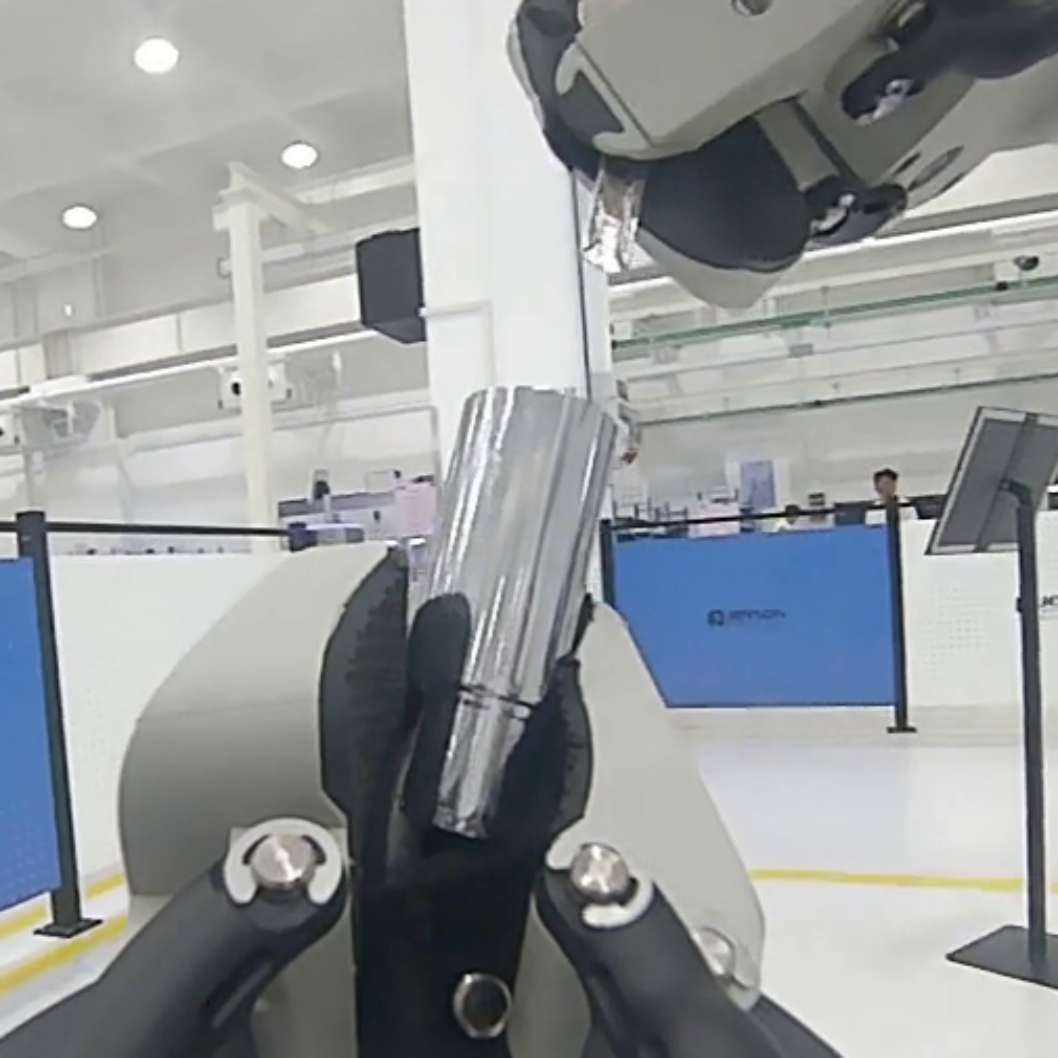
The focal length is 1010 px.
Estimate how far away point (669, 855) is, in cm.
9.8
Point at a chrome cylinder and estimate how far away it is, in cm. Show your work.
Pixel: (533, 453)
Opposite edges: (449, 831), (547, 389)
Apparent size = √((547 - 449)² + (831 - 389)²) = 453 px
True size ≈ 5.1 cm
Distance from the camera = focal length × true size / apparent size = 1010 × 5.1 / 453 = 11.4 cm
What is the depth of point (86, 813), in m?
3.03
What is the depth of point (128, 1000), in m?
0.08
